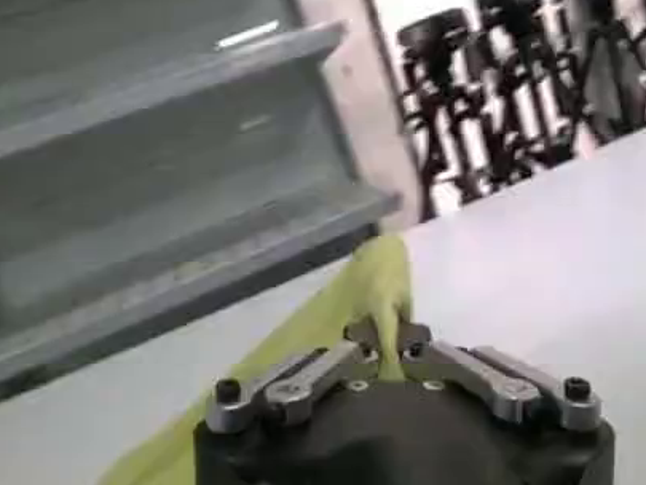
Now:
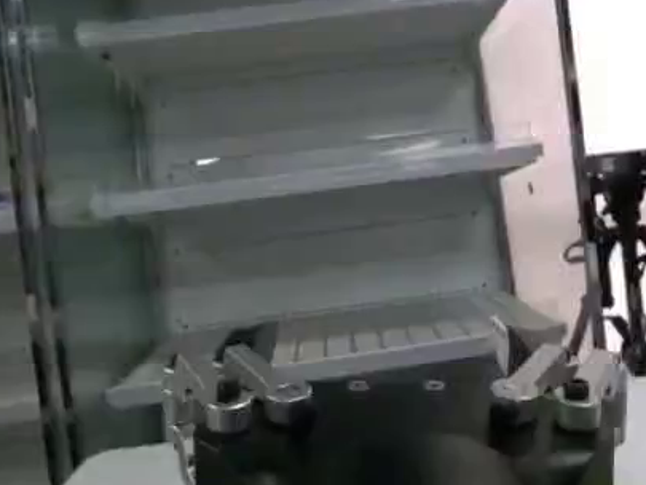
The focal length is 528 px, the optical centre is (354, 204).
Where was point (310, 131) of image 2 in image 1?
[108, 56]
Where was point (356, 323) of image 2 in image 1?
[204, 246]
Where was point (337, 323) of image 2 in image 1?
[188, 249]
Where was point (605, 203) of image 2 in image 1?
[422, 72]
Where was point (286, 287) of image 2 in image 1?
[128, 228]
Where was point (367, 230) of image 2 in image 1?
[199, 149]
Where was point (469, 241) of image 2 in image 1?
[306, 138]
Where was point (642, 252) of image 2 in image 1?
[459, 111]
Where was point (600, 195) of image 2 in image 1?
[417, 65]
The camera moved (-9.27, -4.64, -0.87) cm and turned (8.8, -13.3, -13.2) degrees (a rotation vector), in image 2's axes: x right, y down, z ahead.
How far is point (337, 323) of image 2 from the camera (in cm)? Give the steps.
Match in image 1: (188, 249)
Lens distortion: small
With the camera's turn undone = (188, 249) rotated by (-8.8, 13.3, 13.2) degrees = (298, 303)
Parallax in x = 298 − 337 = -39 px
Pixels from centre = 298 − 354 = -56 px
Depth = (focal length × move right − pixels from centre × move ahead) ÷ parallax = (528 × (-9.27) − (-56) × (-0.87)) ÷ (-39) = (-4894.56 − 48.72) ÷ (-39) = -4943.28 ÷ (-39) = 126.8 cm
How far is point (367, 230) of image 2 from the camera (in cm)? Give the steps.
Match in image 1: (199, 149)
Lens distortion: small
With the camera's turn undone = (199, 149) rotated by (-8.8, 13.3, 13.2) degrees = (332, 212)
Parallax in x = 332 − 367 = -35 px
Pixels from centre = 332 − 354 = -22 px
Depth = (focal length × move right − pixels from centre × move ahead) ÷ parallax = (528 × (-9.27) − (-22) × (-0.87)) ÷ (-35) = (-4894.56 − 19.14) ÷ (-35) = -4913.7 ÷ (-35) = 140.4 cm
